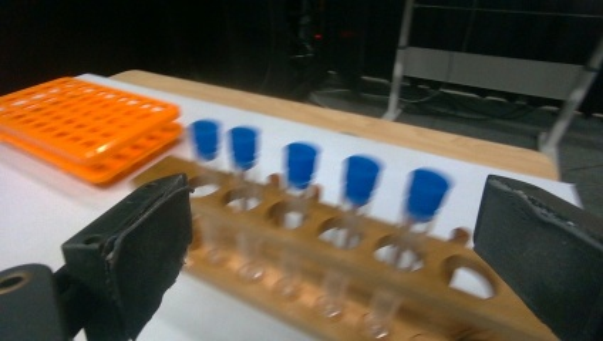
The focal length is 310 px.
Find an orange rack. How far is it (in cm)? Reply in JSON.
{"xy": [87, 125], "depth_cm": 34.1}
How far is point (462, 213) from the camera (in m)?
0.281
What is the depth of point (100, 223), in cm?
6.1
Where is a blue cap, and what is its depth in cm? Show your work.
Location: (363, 166)
Endpoints: (360, 205), (363, 157)
Apparent size = √((363 - 360)² + (205 - 157)²) = 48 px
Actual size ≈ 2.1 cm
Depth = focal length × actual size / apparent size = 310 × 2.1 / 48 = 13.6 cm
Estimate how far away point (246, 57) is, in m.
1.568
